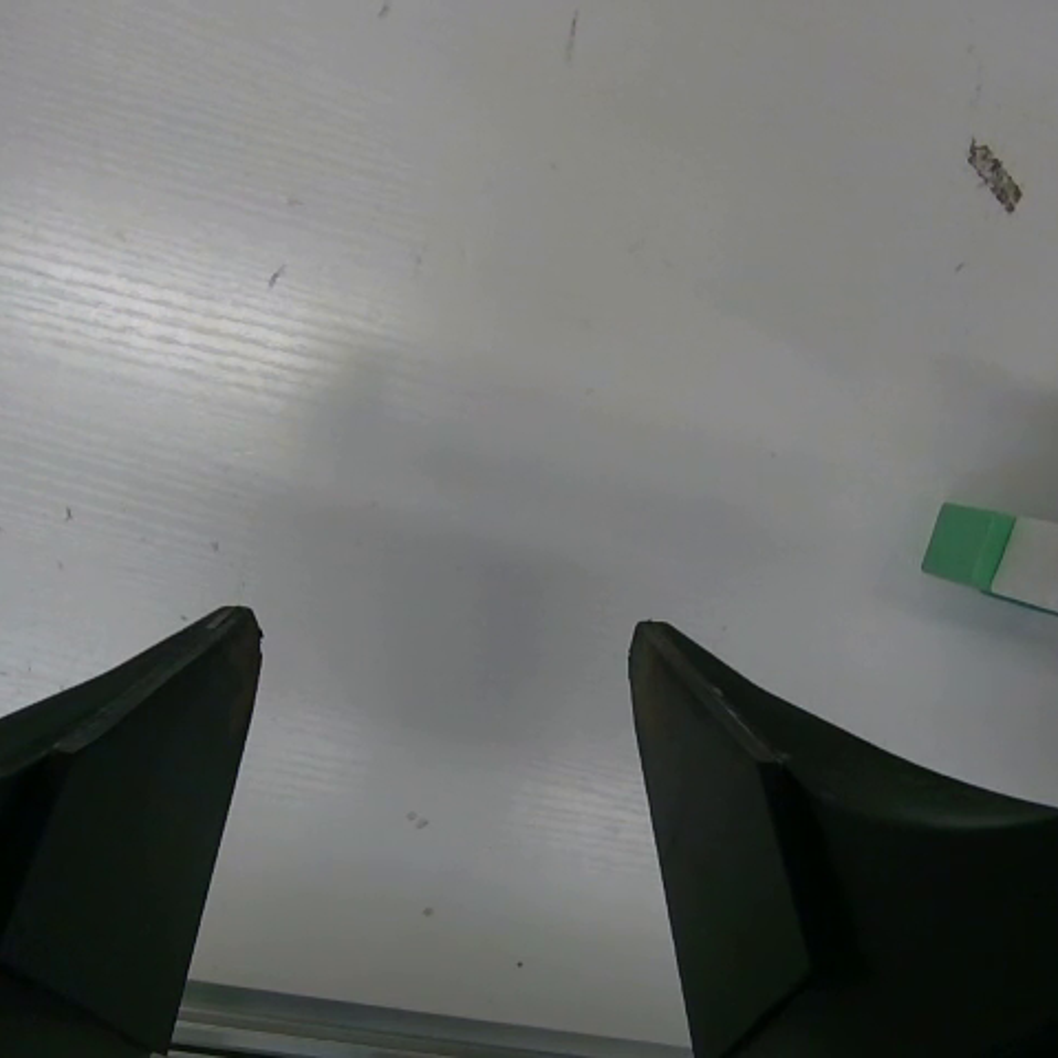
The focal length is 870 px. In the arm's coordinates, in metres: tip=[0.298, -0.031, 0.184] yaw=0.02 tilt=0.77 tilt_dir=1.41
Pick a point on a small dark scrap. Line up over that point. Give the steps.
Small dark scrap: at (986, 164)
Spot straight below the gripper: (380, 523)
Offset right in the picture: about 0.233 m
Offset up in the picture: about 0.137 m
Picture right, in the arm's axes = (cos(yaw), sin(yaw)) = (cos(0.02), sin(0.02)) = (1.000, 0.020)
Picture up, in the arm's axes = (-sin(yaw), cos(yaw)) = (-0.020, 1.000)
Move = offset right * picture right + offset up * picture up = 0.233 * (1.000, 0.020) + 0.137 * (-0.020, 1.000) = (0.230, 0.142) m
New position = tip + move = (0.298, -0.031) + (0.230, 0.142) = (0.528, 0.111) m
Length of the move = sqrt(0.230^2 + 0.142^2) = 0.270 m
Lined up to begin with (within 0.02 m)? 0.270 >= 0.02, so no
